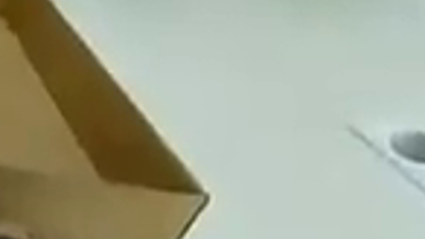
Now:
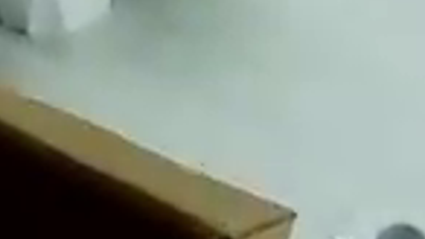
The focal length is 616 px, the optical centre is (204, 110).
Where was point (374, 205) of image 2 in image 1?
[409, 115]
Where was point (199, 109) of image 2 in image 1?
[282, 19]
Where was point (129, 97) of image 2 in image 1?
out of view
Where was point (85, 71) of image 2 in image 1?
out of view
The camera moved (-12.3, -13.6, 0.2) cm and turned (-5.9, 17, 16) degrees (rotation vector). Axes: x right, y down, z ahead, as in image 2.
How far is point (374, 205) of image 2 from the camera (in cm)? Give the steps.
Match in image 1: (409, 115)
Lens distortion: too large to triangulate
Estimated depth ≈ 45.3 cm
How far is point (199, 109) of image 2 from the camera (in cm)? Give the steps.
Match in image 1: (282, 19)
Lens distortion: small
With the camera's turn undone = (282, 19) rotated by (5.9, -17, -16) degrees = (61, -41)
Disparity in y = -41 - 109 = -150 px
Pixels from centre = -41 - 110 = -151 px
Depth = (focal length * move down - pixels from centre * move ahead) / disparity = (616 * (-13.6) - (-151) * 0.2) / (-150) = (-8377.6 - (-30.2)) / (-150) = -8347.4 / (-150) = 55.6 cm
